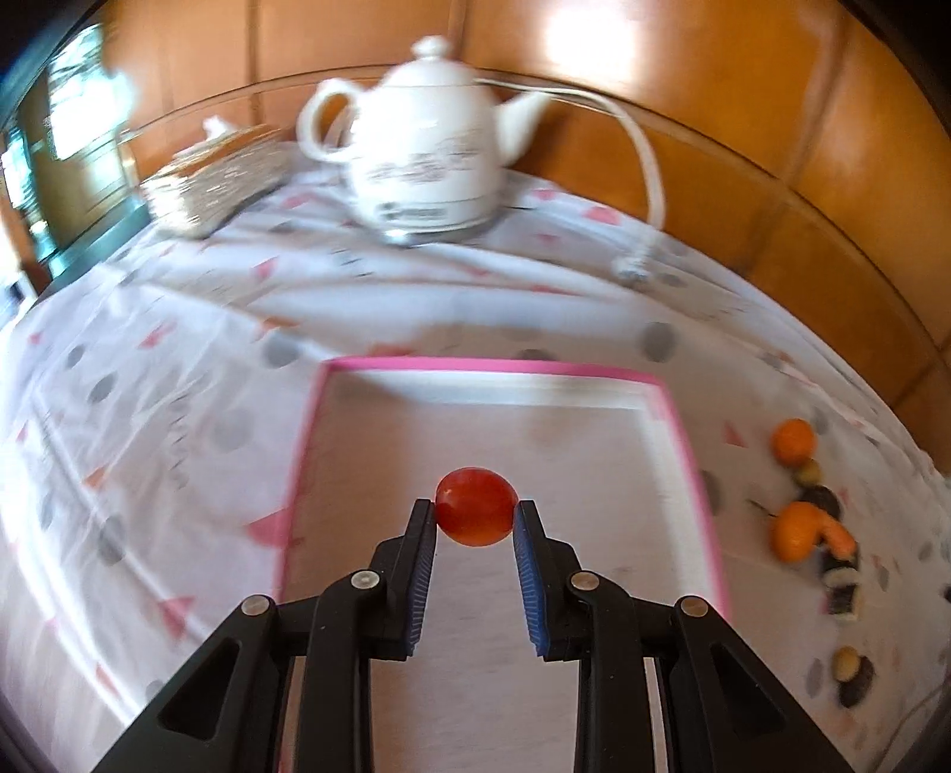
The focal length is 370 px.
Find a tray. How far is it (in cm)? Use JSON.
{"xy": [589, 441], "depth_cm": 19.7}
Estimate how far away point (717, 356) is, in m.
0.242
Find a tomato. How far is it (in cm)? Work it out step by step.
Pixel: (476, 500)
Edge pixels: (466, 545), (482, 468)
Span in the image = sqrt((482 - 466)**2 + (545 - 468)**2) = 79 px
True span ~ 2.8 cm
Distance from the camera = focal length * true span / span in the image = 370 * 2.8 / 79 = 13.1 cm
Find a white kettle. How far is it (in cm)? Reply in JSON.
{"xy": [431, 146], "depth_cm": 23.1}
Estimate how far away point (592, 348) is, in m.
0.240
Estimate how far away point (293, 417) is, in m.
0.191
